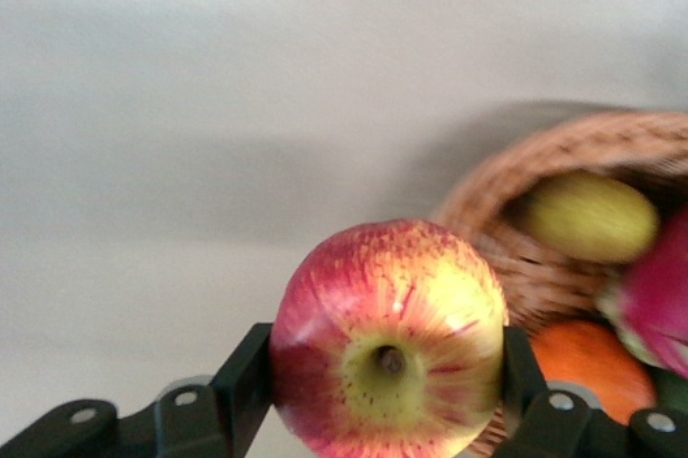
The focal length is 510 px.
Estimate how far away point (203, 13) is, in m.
0.294
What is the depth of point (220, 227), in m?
0.336
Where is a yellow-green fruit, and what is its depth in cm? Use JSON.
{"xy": [588, 215], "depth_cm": 25.3}
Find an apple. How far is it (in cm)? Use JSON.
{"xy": [385, 345], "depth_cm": 13.3}
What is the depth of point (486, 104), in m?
0.305
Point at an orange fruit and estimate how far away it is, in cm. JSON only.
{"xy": [581, 351], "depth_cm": 28.8}
